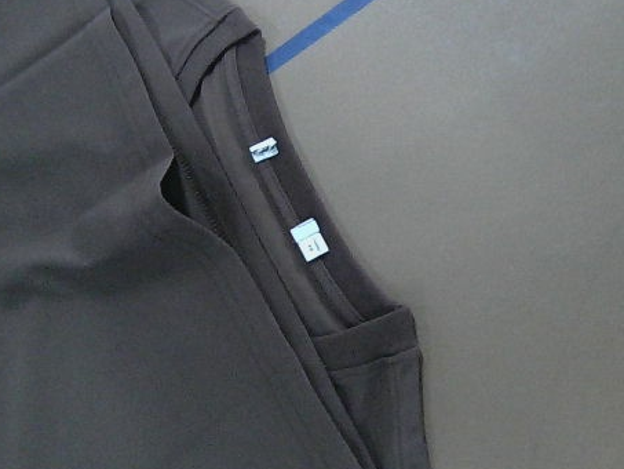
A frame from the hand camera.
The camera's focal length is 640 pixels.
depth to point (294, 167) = 31.9 cm
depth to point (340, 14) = 32.1 cm
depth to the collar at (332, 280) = 30.6 cm
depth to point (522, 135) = 28.2 cm
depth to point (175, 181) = 34.3 cm
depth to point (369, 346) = 29.3 cm
